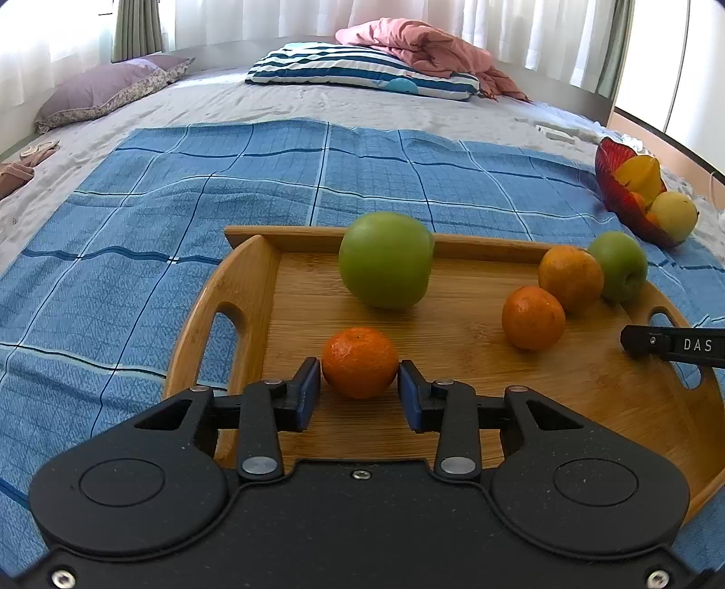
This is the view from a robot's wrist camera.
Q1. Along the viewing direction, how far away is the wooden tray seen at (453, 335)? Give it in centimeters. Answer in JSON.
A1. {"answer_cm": 19.8}

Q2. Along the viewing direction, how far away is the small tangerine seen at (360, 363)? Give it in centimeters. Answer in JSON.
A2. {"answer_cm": 14.7}

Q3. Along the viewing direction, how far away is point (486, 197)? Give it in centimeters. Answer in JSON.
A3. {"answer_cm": 35.3}

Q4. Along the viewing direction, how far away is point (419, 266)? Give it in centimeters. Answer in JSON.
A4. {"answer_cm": 18.4}

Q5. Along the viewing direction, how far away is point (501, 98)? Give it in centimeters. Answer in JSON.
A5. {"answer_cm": 107.1}

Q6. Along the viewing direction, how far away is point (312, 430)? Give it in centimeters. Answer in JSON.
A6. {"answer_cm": 14.8}

